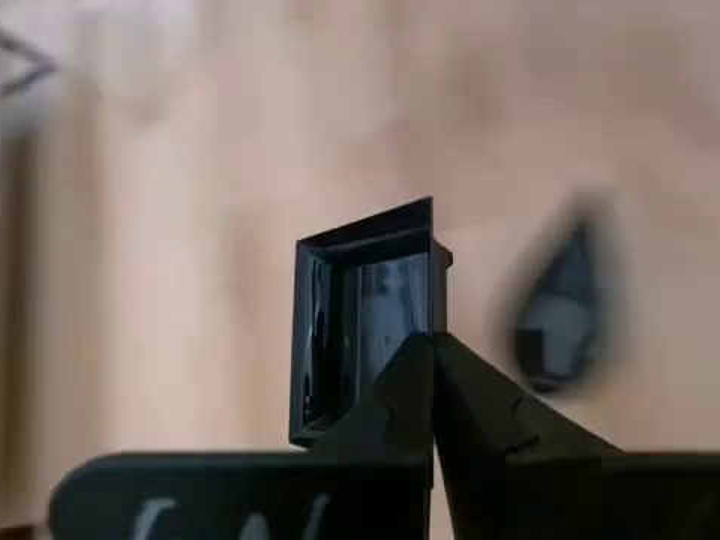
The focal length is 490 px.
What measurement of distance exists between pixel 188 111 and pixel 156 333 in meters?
0.167

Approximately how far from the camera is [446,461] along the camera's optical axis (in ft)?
0.284

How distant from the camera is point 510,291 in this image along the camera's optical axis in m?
0.242

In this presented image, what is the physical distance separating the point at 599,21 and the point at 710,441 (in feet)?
0.707

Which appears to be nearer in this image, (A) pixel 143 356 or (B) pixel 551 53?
(B) pixel 551 53

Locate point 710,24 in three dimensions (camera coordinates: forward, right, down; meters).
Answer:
(0.229, 0.173, -0.122)

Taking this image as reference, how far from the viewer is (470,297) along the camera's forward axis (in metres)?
0.250

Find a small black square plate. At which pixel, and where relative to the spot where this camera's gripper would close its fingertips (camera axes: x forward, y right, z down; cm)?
[363,321], offset (3.7, -1.6, -0.5)

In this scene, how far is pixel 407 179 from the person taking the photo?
28.1cm

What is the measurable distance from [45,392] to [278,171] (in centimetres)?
24.2

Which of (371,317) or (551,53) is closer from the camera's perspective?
(371,317)

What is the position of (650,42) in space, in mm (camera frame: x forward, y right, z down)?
(240, 149, -117)

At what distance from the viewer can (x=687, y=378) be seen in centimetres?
20.1

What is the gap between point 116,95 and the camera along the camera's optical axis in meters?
0.416

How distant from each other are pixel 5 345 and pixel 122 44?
268 millimetres

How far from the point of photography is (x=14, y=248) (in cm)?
42.7

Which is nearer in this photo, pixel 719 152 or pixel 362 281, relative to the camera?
pixel 362 281

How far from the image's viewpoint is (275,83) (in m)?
0.342
